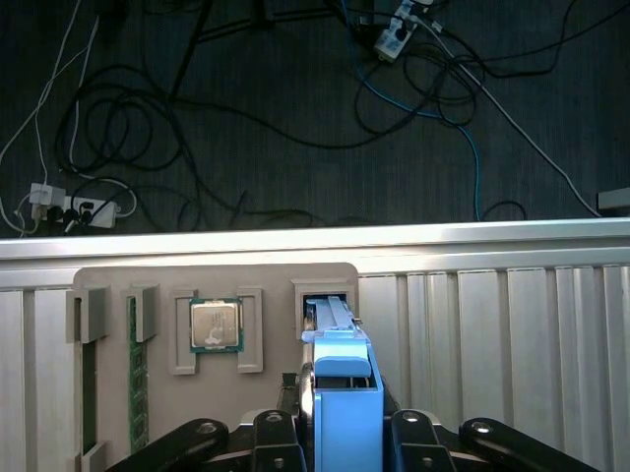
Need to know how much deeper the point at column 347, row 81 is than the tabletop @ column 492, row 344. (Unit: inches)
31.9 in
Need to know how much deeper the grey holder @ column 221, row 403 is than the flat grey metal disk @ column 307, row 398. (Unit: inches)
6.2 in
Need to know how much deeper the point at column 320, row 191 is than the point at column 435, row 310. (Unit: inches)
31.5 in
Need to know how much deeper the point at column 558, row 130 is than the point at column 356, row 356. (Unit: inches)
39.0 in
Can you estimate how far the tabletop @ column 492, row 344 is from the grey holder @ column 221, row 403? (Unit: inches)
8.1 in
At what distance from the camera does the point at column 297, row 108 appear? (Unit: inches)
43.3 in
